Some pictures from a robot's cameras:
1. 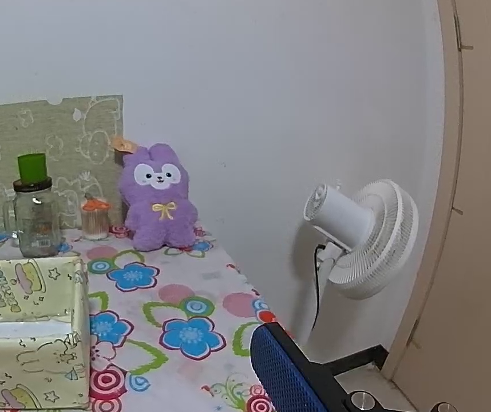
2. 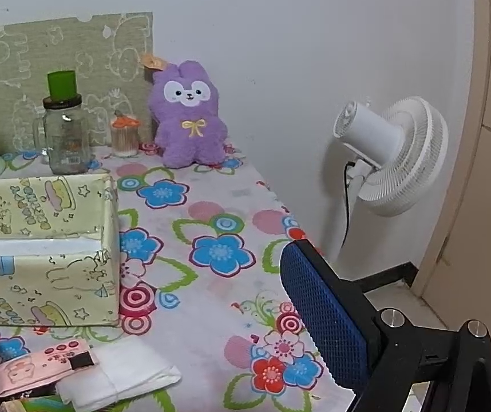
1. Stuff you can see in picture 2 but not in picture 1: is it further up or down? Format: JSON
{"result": "down"}
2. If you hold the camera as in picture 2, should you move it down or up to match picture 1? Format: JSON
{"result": "up"}
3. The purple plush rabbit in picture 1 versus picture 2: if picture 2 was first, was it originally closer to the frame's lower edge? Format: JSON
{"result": "no"}
